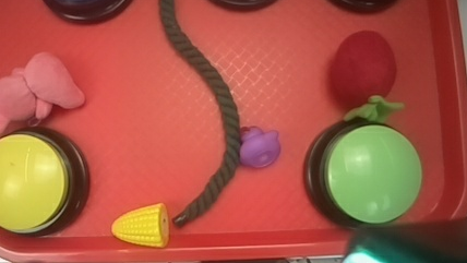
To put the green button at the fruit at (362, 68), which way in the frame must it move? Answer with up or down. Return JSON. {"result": "up"}
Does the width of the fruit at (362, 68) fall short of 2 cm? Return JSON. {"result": false}
